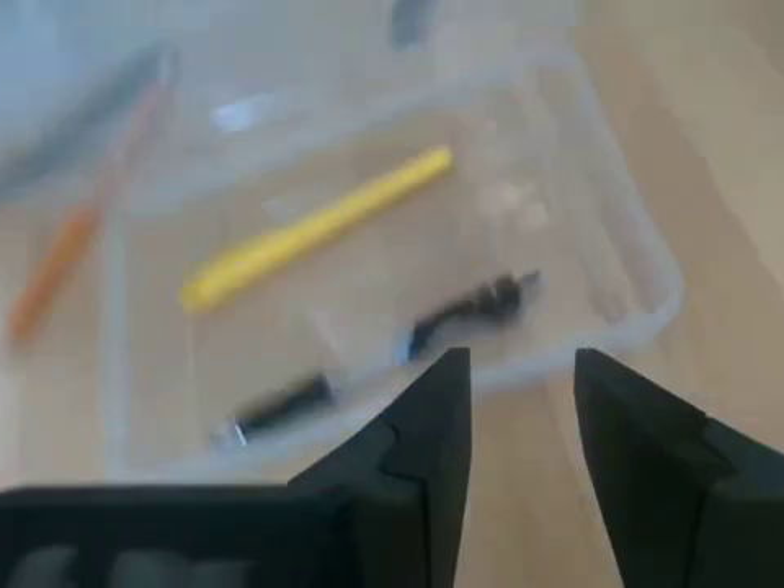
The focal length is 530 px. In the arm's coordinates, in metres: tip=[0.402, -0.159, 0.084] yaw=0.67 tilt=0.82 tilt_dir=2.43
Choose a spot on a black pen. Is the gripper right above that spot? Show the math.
Black pen: at (467, 312)
Spot straight below the gripper: (552, 454)
Offset right in the image ≈ -0.031 m
Offset up in the image ≈ 0.056 m
Image right, in the arm's axes = (cos(yaw), sin(yaw)) = (cos(0.67), sin(0.67)) = (0.784, 0.621)
Image up, in the arm's axes = (-sin(yaw), cos(yaw)) = (-0.621, 0.784)
Move = offset right × image right + offset up × image up = -0.031 × (0.784, 0.621) + 0.056 × (-0.621, 0.784) = (-0.059, 0.025) m
Goal = tip + move = (0.402, -0.159) + (-0.059, 0.025) = (0.343, -0.134) m
Distance to move = √((-0.059)² + 0.025²) = 0.064 m
Lined up (within 0.02 m)? 0.064 ≥ 0.02, so no
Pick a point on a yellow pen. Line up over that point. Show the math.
Yellow pen: at (316, 232)
Spot straight below the gripper: (552, 454)
Offset right in the image ≈ -0.102 m
Offset up in the image ≈ 0.100 m
Image right, in the arm's axes = (cos(yaw), sin(yaw)) = (cos(0.67), sin(0.67)) = (0.784, 0.621)
Image up, in the arm's axes = (-sin(yaw), cos(yaw)) = (-0.621, 0.784)
Move = offset right × image right + offset up × image up = -0.102 × (0.784, 0.621) + 0.100 × (-0.621, 0.784) = (-0.142, 0.015) m
Goal = tip + move = (0.402, -0.159) + (-0.142, 0.015) = (0.260, -0.144) m
Distance to move = √((-0.142)² + 0.015²) = 0.143 m
Lined up before moving (within 0.02 m)? 0.143 ≥ 0.02, so no
